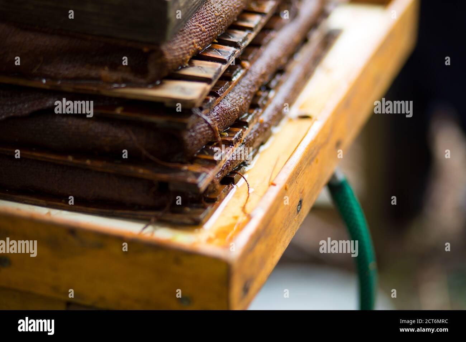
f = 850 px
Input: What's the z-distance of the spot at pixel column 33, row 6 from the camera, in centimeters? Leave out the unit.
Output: 98.6
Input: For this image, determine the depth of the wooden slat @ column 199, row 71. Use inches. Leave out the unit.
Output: 39.1
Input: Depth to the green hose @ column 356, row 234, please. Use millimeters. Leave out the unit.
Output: 1289
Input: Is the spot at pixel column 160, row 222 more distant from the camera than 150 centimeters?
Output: no
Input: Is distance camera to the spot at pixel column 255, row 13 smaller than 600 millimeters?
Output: no
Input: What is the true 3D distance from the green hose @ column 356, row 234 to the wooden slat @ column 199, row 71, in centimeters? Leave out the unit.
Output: 42.9
